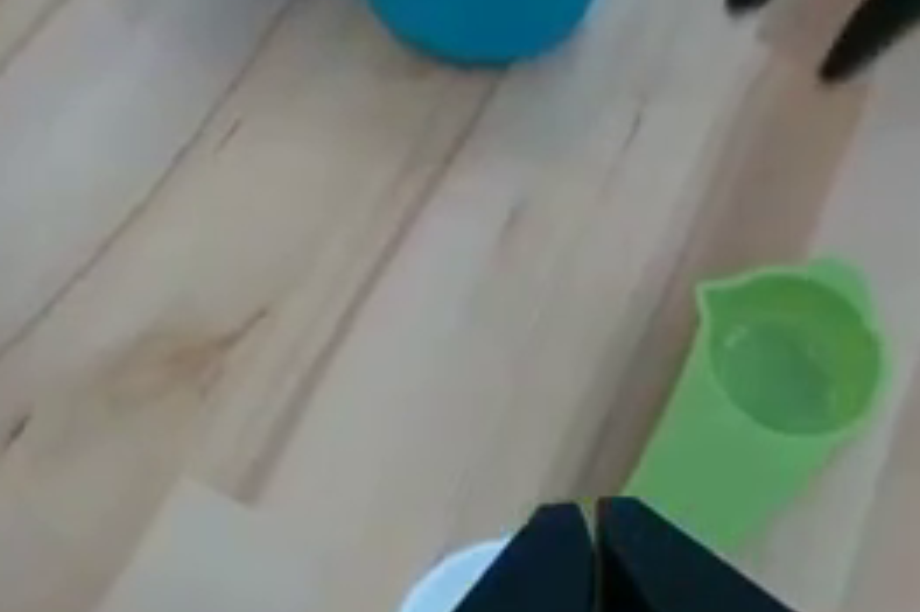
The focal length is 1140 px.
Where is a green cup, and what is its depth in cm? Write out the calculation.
Location: (778, 382)
Edges: (682, 373), (854, 433)
Apparent size = sqrt((854 - 682)**2 + (433 - 373)**2) = 182 px
Real size ~ 5.1 cm
Distance = focal length * real size / apparent size = 1140 * 5.1 / 182 = 31.9 cm
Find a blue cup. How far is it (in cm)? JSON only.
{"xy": [484, 12], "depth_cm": 34.1}
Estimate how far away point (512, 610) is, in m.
0.080
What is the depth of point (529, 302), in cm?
34.3
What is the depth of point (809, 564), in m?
0.322
